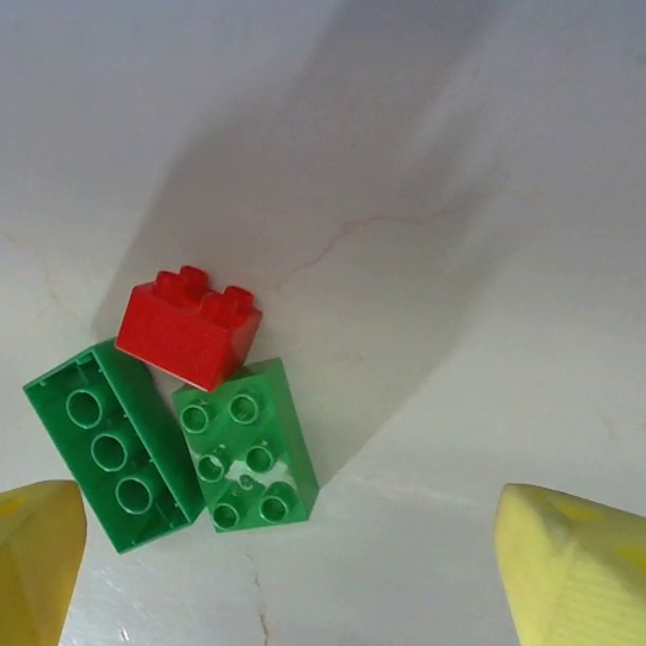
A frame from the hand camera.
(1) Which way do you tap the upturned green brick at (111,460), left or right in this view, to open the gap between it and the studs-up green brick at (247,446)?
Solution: left
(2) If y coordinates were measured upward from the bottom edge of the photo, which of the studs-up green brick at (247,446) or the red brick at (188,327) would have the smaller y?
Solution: the studs-up green brick
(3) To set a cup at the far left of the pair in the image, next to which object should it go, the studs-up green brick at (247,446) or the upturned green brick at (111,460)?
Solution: the upturned green brick
